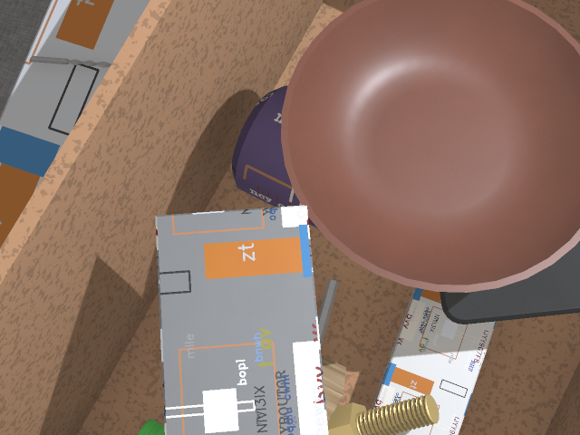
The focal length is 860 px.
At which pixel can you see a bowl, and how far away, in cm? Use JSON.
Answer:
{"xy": [439, 140], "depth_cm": 38.3}

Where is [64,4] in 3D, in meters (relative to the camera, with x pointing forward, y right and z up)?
(0.582, -0.153, 0.145)

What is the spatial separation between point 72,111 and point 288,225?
27.0cm

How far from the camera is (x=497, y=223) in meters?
0.37

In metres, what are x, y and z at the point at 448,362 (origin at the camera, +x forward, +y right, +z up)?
(0.479, 0.089, -0.081)

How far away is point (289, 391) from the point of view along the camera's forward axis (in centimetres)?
33.1

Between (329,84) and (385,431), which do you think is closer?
(329,84)

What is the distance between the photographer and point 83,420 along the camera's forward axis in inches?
20.36

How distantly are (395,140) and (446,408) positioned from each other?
17.1 centimetres

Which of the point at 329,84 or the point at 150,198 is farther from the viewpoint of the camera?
the point at 150,198

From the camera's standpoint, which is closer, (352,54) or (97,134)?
(97,134)

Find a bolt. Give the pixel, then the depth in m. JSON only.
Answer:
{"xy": [384, 417], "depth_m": 0.450}

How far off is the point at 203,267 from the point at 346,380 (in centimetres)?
20.3

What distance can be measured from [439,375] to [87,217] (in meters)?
0.22

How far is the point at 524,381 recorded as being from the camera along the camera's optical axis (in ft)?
1.67

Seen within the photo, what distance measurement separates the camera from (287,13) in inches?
19.71

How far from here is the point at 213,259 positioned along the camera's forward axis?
0.34 metres

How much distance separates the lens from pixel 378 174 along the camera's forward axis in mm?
379

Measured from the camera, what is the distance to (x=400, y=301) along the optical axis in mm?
524
